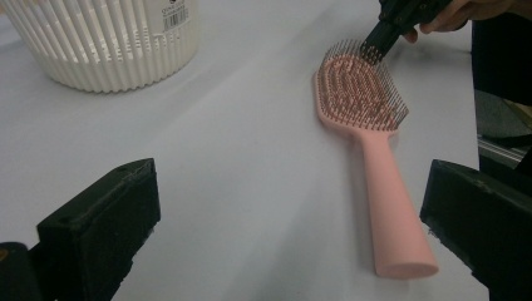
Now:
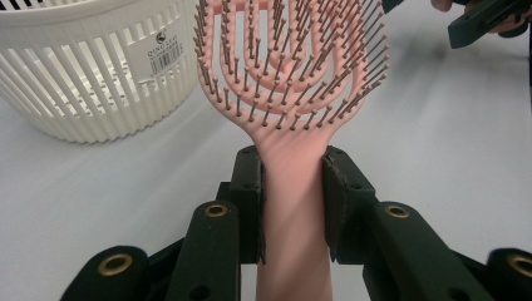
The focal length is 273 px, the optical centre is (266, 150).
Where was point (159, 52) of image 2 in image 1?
[171, 11]
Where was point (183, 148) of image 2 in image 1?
[185, 102]
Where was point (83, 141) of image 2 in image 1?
[90, 89]
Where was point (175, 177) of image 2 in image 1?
[179, 122]
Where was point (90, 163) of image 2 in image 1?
[99, 109]
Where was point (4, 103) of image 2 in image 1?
[6, 58]
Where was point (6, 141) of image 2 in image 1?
[13, 88]
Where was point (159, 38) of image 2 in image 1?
out of view
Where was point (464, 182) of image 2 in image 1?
[421, 136]
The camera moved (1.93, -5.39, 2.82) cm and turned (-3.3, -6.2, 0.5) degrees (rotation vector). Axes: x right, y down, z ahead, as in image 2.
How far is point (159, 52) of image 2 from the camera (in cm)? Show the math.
In image 1: (171, 11)
Lens distortion: small
With the camera's turn undone = (171, 11) rotated by (3.3, 6.2, -0.5) degrees = (199, -4)
Shift in y = -4 - 52 = -56 px
Pixels from centre = -4 - 150 = -154 px
Depth = (focal length * move down - pixels from centre * move ahead) / shift = (273 * (-5.39) - (-154) * 2.82) / (-56) = (-1471.47 - (-434.28)) / (-56) = -1037.19 / (-56) = 18.5 cm
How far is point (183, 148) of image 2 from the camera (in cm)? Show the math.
In image 1: (185, 102)
Lens distortion: small
With the camera's turn undone = (185, 102) rotated by (3.3, 6.2, -0.5) degrees = (215, 88)
Shift in y = 88 - 148 = -60 px
Pixels from centre = 88 - 150 = -62 px
Depth = (focal length * move down - pixels from centre * move ahead) / shift = (273 * (-5.39) - (-62) * 2.82) / (-60) = (-1471.47 - (-174.84)) / (-60) = -1296.63 / (-60) = 21.6 cm
